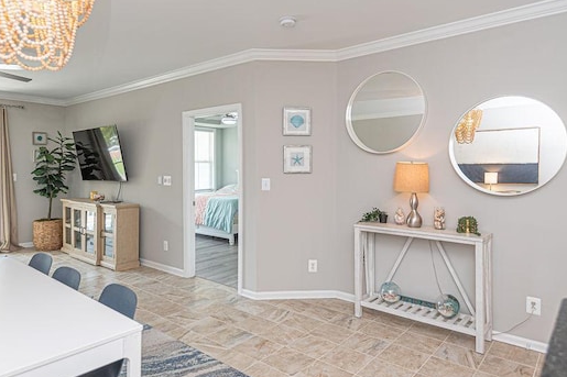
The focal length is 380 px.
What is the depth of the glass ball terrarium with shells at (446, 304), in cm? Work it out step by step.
Endpoints: (436, 306), (460, 306)
Actual size ≈ 18.3 cm
Size in pixels = 460 - 436 = 24 px
Depth = focal length × actual size / size in pixels = 380 × 18.3 / 24 = 289.8 cm
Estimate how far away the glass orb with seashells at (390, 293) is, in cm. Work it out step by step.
Endpoints: (391, 281), (391, 303)
Actual size ≈ 18.6 cm
Size in pixels = 303 - 281 = 22 px
Depth = focal length × actual size / size in pixels = 380 × 18.6 / 22 = 321.3 cm
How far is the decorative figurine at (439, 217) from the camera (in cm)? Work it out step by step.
Endpoints: (439, 207), (439, 229)
Actual size ≈ 18.0 cm
Size in pixels = 229 - 207 = 22 px
Depth = focal length × actual size / size in pixels = 380 × 18.0 / 22 = 310.9 cm
